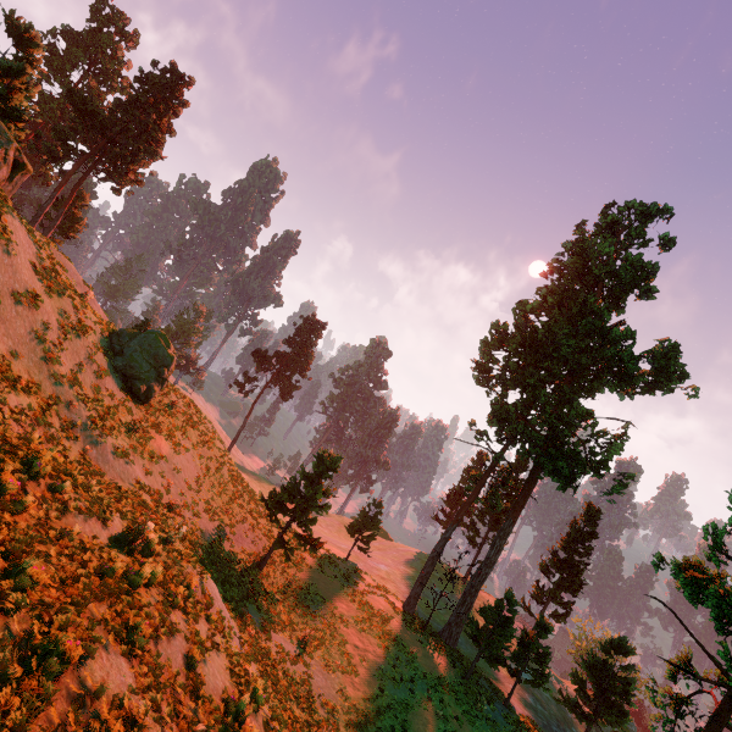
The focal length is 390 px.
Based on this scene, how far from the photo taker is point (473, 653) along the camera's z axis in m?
33.2

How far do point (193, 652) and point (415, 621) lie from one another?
998 inches

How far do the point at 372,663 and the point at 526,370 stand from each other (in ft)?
76.1

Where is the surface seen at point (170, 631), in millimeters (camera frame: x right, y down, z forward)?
(-4253, 5768, 8404)

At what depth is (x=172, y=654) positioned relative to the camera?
8.14 m

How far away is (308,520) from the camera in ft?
79.6

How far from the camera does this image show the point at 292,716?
14961 millimetres

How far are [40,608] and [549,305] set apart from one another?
34.0m

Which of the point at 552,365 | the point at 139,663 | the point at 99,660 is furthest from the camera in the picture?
the point at 552,365

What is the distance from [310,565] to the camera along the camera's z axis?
28.9 metres

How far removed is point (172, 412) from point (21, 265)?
12712 millimetres

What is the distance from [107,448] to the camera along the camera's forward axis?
15587mm

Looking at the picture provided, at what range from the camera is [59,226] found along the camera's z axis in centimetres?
4159

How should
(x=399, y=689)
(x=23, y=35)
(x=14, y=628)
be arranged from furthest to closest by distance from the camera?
(x=23, y=35) → (x=399, y=689) → (x=14, y=628)

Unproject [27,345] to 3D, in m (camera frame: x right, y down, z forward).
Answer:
(-11.98, -0.70, 13.51)

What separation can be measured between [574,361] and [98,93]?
65.6m

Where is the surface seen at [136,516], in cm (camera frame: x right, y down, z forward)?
(-717, 471, 1202)

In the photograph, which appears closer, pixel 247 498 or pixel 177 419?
pixel 177 419

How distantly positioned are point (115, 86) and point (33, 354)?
55.1m

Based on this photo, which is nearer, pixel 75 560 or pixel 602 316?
pixel 75 560

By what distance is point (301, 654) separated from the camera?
66.5 ft

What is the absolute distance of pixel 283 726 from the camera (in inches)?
441
